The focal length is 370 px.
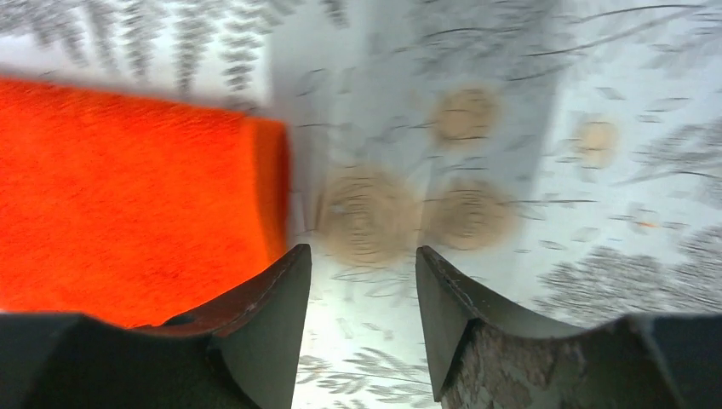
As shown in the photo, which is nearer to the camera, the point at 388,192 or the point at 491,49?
the point at 491,49

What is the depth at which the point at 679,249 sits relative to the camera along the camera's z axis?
0.14 metres

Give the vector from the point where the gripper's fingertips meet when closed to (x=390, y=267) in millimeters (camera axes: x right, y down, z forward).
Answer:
(12, 8, 9)

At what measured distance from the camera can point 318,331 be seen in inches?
7.04

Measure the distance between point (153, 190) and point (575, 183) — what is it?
16.6cm

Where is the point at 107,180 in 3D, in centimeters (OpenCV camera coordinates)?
(-10.9, -1.2, 15.6)

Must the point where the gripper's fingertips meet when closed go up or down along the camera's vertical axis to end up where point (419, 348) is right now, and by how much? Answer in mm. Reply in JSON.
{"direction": "down", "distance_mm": 49}

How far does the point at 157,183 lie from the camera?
153 mm

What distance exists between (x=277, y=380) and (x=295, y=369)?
0.073 feet

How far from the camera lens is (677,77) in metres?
0.12

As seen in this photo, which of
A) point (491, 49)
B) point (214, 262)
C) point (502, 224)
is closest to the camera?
point (491, 49)

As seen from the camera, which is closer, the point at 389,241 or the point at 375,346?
the point at 389,241

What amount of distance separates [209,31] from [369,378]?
6.67 inches

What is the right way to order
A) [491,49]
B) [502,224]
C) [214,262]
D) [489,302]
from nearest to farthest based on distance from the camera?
[489,302] < [491,49] < [502,224] < [214,262]

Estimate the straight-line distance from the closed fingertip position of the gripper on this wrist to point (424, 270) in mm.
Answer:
31

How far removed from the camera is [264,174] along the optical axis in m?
0.14

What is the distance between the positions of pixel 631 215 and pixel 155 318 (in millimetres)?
214

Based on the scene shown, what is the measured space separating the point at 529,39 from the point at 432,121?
0.04m

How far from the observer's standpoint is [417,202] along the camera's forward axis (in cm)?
14.5

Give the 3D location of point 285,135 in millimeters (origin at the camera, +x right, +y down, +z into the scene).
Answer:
(-30, -28, 142)

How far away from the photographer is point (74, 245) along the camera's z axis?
0.17m

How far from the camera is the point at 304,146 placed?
0.14 meters

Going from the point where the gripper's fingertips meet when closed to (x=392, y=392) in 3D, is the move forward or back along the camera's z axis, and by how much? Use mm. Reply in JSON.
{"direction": "forward", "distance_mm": 39}

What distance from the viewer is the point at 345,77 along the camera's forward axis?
0.13m

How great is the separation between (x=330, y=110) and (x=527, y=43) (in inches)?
2.72

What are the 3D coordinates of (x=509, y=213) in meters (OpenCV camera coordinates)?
(0.056, 0.002, 0.141)

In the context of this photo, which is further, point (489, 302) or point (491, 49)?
point (491, 49)
